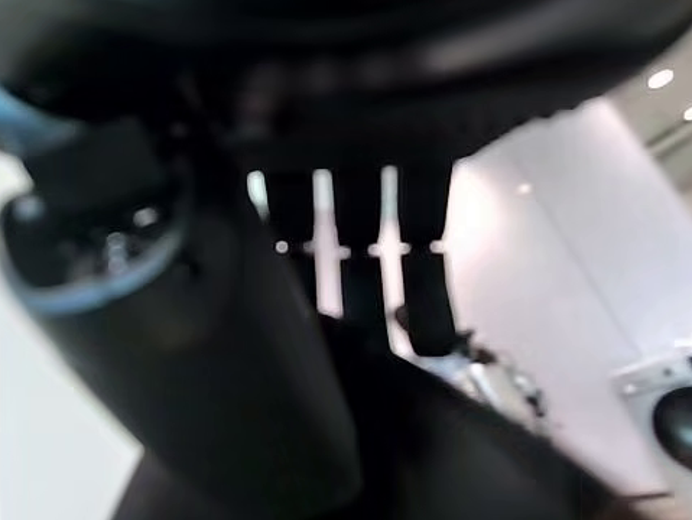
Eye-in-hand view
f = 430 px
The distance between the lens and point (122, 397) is 7.3 centimetres.
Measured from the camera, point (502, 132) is 7.2 centimetres away.
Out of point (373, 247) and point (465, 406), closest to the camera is point (465, 406).
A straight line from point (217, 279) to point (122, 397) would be 2.7 centimetres long.
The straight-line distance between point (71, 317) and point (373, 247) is 8.9 centimetres.
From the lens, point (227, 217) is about 6.7 centimetres away.
